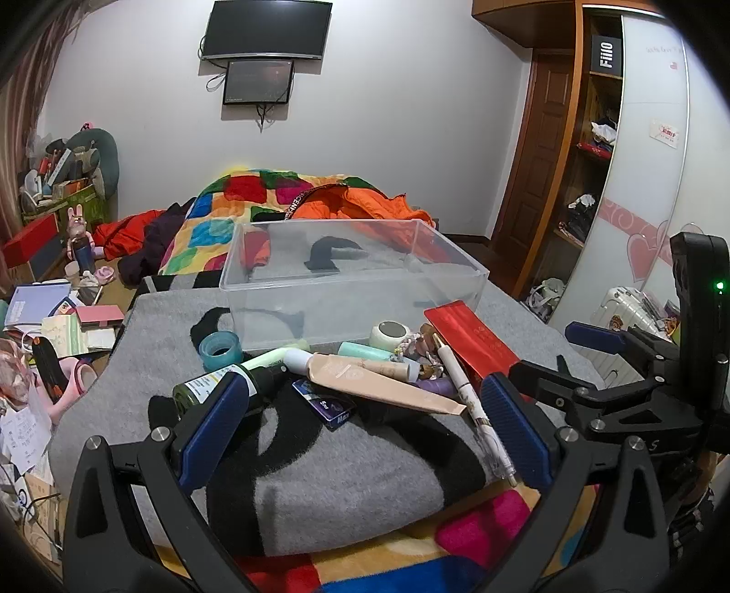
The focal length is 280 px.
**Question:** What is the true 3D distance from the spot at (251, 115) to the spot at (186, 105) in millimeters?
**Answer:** About 443 mm, straight-line.

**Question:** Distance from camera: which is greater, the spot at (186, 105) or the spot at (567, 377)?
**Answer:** The spot at (186, 105).

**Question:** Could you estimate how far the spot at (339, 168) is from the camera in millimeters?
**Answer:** Maybe 1772 mm.

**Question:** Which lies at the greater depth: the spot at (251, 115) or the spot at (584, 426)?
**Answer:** Farther: the spot at (251, 115)

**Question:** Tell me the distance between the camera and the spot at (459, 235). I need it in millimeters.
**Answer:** That's 2453 mm.

